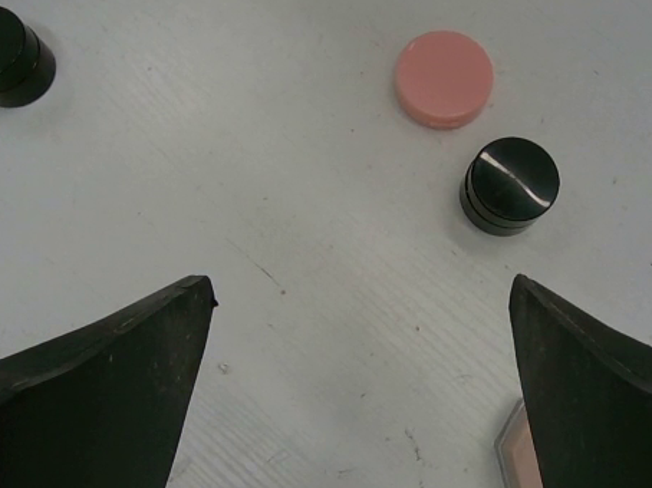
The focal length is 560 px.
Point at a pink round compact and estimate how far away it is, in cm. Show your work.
Position in the image: (445, 78)
Edge pixels: (395, 79), (493, 79)
Span in the image = 493 - 395 = 98 px
Actual span ≈ 5.4 cm
Distance from the camera = focal length × actual span / span in the image = 560 × 5.4 / 98 = 30.9 cm
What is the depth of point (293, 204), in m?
0.307
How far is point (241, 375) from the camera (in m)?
0.283
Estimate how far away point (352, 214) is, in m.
0.307
